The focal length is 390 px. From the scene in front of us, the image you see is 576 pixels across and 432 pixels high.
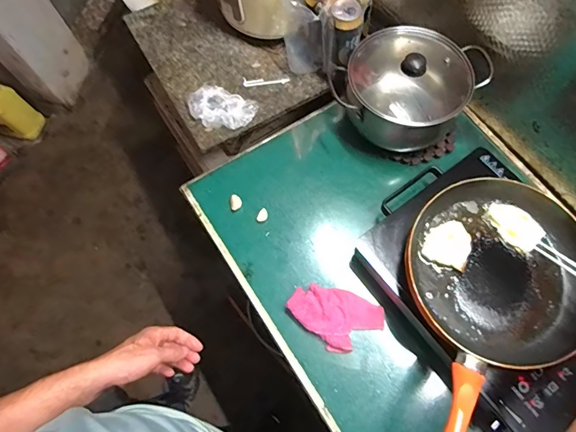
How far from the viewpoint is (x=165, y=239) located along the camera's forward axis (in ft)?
5.32

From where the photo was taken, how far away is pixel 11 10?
1.45 m

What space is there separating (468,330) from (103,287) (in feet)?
4.62

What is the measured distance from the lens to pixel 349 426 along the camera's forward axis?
603mm

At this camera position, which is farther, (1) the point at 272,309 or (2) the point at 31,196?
(2) the point at 31,196

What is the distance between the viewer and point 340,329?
626 millimetres

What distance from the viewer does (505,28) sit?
64.0cm

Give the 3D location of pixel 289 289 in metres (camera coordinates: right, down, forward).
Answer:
(0.003, 0.130, 0.682)

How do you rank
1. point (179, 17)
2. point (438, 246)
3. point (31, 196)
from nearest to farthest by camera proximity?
point (438, 246) → point (179, 17) → point (31, 196)

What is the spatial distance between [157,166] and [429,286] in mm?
1468

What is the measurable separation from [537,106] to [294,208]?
1.592 feet

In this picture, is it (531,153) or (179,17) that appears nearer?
(531,153)

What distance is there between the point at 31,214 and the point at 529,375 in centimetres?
182.2

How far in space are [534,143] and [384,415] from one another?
1.862 ft

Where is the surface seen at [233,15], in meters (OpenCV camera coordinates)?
(-0.117, -0.435, 0.855)

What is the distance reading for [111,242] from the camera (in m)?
1.70

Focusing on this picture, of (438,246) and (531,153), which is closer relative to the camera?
(438,246)

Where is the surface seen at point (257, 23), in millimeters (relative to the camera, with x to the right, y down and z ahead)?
(-65, -415, 846)

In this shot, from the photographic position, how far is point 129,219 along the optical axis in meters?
1.68

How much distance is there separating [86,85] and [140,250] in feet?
2.92

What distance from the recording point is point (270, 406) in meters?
1.41

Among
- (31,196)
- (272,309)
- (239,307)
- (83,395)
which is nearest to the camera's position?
(83,395)

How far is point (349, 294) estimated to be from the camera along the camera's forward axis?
657 mm
